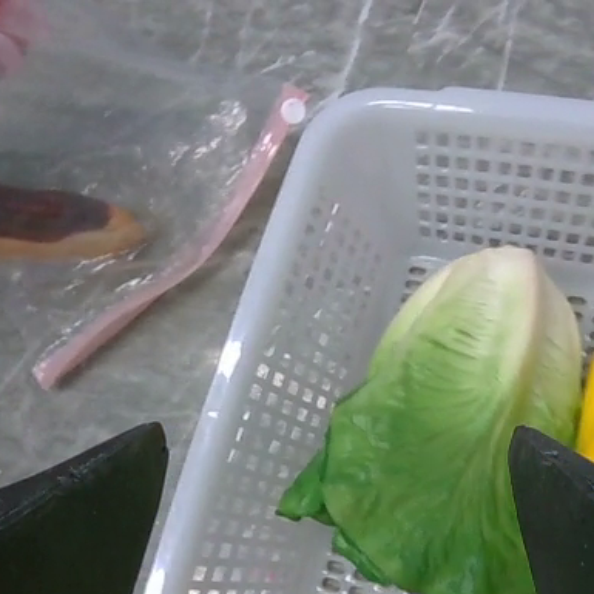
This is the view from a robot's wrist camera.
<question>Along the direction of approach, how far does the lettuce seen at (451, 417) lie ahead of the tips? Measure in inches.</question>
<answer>1.9 in</answer>
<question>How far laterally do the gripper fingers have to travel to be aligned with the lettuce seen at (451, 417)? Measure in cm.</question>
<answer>4.0 cm right</answer>
